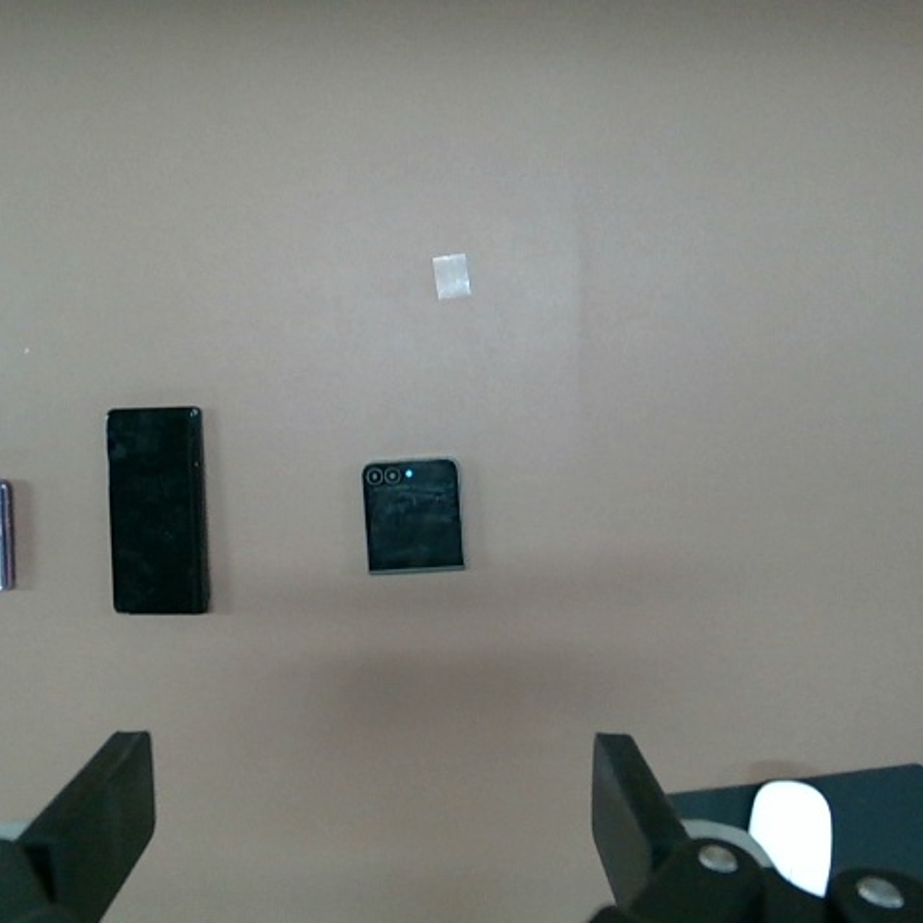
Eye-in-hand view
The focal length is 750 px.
Query: Required end-effector translation to the phone seen at (156, 479)? Round it.
Result: Left by 19 cm / up by 2 cm / forward by 39 cm
